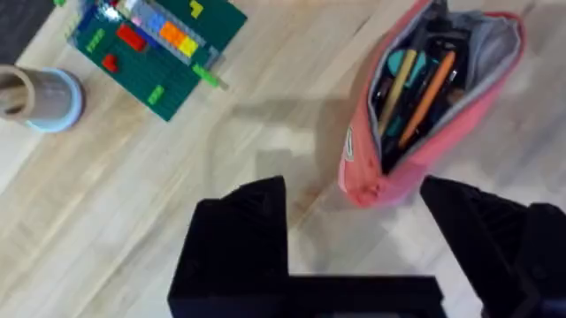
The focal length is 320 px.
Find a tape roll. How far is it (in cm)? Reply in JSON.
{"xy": [40, 97], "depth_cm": 34.8}
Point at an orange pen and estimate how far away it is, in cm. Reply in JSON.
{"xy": [426, 95], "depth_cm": 33.4}
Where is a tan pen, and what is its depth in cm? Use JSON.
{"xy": [392, 97], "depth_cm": 33.6}
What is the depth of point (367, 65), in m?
0.373
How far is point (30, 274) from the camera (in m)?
0.417
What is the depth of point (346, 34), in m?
0.373
